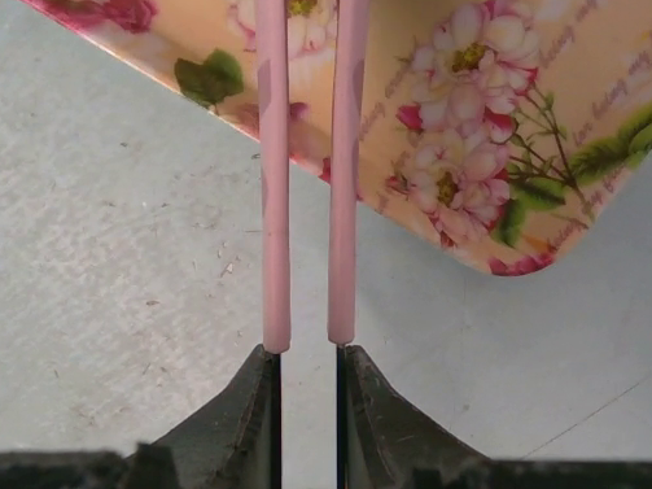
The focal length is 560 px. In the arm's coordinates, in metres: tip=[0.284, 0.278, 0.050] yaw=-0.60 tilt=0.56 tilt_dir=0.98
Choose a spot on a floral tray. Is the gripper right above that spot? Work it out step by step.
Floral tray: pixel (534, 74)
Where the gripper would land: (312, 300)
Error right in the picture ≈ 0.066 m
Error up in the picture ≈ 0.072 m
Picture right, in the arm's axes = (cos(yaw), sin(yaw)) = (cos(-0.60), sin(-0.60)) = (0.825, -0.565)
Picture up, in the arm's axes = (-sin(yaw), cos(yaw)) = (0.565, 0.825)
Move = error right * picture right + error up * picture up = 0.066 * (0.825, -0.565) + 0.072 * (0.565, 0.825) = (0.095, 0.022) m
Goal = tip + move = (0.284, 0.278) + (0.095, 0.022) = (0.379, 0.300) m
Length of the move = sqrt(0.095^2 + 0.022^2) = 0.098 m
Lined up (within 0.02 m)? 0.098 >= 0.02, so no
